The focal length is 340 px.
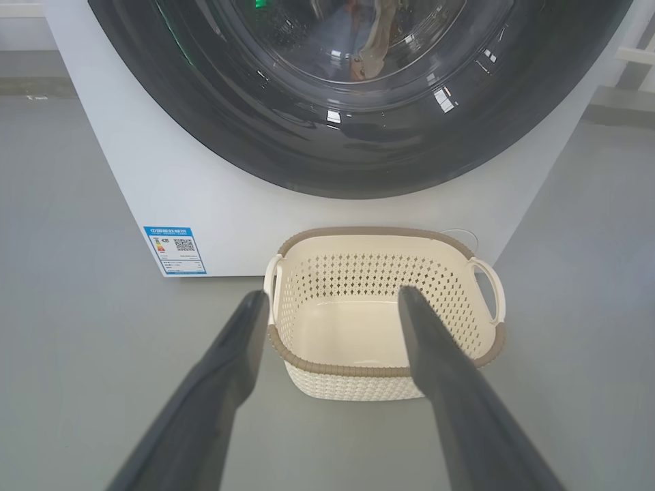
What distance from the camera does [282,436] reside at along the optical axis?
41.2 cm

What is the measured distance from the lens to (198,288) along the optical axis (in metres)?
0.566

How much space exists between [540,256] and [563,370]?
0.814 ft

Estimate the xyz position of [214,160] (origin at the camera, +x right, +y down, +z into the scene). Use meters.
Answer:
(-0.135, -0.101, 0.403)

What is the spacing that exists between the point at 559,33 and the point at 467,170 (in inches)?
5.73

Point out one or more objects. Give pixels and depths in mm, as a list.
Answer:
- glossy black-rimmed round door (349,164): 368 mm

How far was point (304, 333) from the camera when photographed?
0.514 m

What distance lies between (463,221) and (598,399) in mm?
313

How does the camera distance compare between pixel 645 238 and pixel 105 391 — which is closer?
pixel 105 391

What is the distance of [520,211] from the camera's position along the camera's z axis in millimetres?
478

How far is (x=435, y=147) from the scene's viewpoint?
0.348 m

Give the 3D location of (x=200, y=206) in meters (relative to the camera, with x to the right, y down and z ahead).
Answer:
(-0.170, -0.051, 0.455)

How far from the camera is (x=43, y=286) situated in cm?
55.6

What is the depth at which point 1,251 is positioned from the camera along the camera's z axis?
23.59 inches

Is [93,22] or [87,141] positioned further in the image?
[87,141]

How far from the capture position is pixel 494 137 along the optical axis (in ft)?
1.098

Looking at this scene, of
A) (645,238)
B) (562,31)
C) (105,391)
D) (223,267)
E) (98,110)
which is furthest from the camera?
(645,238)

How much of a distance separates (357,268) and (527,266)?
35.0cm
